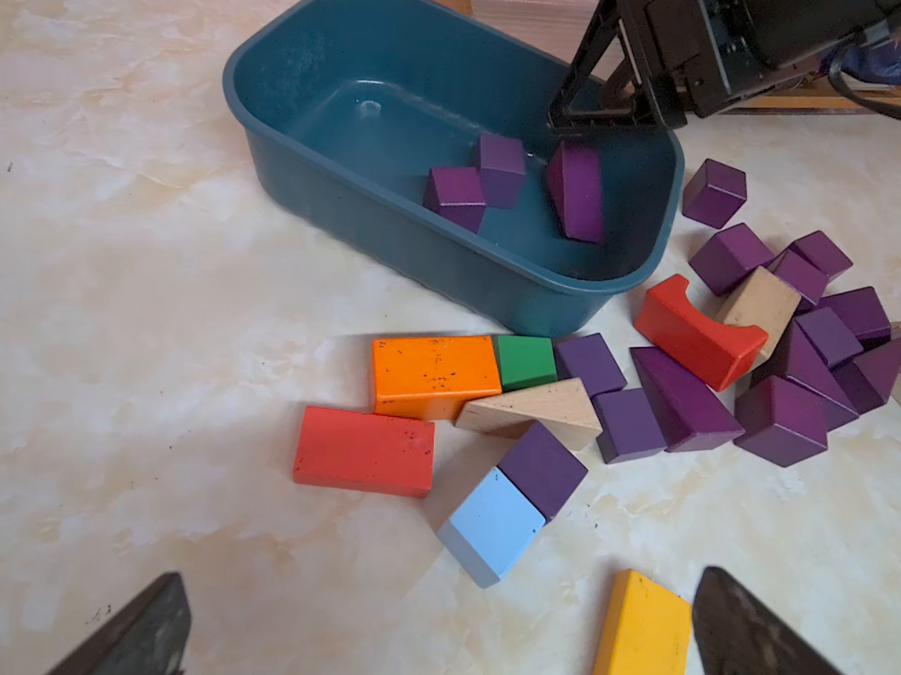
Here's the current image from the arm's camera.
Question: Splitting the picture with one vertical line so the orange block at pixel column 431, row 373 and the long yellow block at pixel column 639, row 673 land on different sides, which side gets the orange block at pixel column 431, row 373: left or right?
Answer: left

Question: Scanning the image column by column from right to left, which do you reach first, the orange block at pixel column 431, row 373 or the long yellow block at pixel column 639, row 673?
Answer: the long yellow block

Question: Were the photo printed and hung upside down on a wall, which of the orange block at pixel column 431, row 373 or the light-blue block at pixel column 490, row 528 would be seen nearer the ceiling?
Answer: the light-blue block

